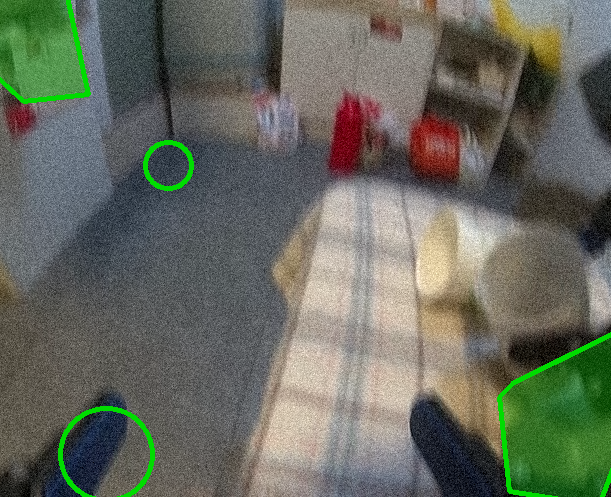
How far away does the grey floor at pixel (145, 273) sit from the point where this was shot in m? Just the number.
0.936

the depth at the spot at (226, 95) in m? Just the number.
1.556

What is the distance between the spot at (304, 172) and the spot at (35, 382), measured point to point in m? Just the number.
1.275

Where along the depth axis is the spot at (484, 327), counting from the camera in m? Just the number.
0.251

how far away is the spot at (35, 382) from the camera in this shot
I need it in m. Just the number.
0.612

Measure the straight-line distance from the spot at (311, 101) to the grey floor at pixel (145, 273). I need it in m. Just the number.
1.169

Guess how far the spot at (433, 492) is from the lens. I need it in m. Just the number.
0.152

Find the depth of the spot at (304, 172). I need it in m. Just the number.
1.491

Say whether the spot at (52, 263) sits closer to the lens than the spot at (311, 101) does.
yes

